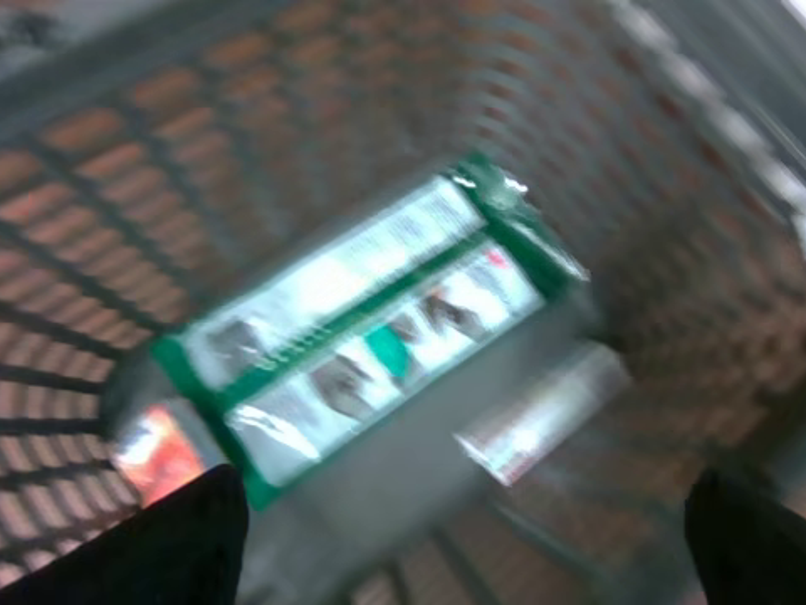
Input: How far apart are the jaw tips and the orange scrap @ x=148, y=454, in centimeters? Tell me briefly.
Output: The gap between the jaw tips and the orange scrap @ x=148, y=454 is about 33.2 cm.
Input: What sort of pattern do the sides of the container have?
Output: The sides have a grid of openings, like a mesh or lattice.
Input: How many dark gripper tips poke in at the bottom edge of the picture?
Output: Two
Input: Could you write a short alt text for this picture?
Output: A blurry view down into a dark mesh-sided basket holding a few small packages, seen from a gripper's camera.
